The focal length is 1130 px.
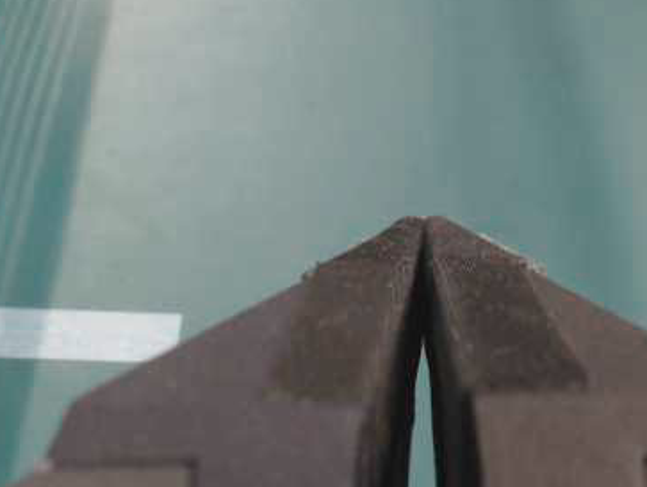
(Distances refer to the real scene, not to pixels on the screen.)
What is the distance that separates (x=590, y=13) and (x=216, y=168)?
0.170 m

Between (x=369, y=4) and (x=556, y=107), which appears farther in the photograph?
(x=369, y=4)

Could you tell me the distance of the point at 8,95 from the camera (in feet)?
1.330

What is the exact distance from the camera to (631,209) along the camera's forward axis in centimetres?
36.7

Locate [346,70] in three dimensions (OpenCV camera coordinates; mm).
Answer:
(9, -64, 418)

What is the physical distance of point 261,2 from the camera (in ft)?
1.468

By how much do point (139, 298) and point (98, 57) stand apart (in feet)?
0.397

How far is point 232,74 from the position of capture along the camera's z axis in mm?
415

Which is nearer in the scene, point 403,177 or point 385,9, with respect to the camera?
point 403,177

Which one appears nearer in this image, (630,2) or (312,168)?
(312,168)

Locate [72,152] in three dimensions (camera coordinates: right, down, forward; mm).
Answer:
(-84, -31, 385)

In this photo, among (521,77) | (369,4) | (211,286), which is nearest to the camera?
(211,286)

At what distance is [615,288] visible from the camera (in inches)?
13.54

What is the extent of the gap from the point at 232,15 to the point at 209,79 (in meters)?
0.041

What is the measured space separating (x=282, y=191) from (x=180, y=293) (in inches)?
2.09

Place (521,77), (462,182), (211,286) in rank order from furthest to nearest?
(521,77) > (462,182) > (211,286)

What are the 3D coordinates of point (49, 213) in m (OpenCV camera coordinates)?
(-0.087, -0.010, 0.365)

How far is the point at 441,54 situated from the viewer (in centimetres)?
42.5

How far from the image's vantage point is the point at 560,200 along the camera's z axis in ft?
1.214

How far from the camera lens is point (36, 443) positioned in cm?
30.5

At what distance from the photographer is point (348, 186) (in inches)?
14.74

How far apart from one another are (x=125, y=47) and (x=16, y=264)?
0.368ft

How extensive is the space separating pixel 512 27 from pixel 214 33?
0.378 ft
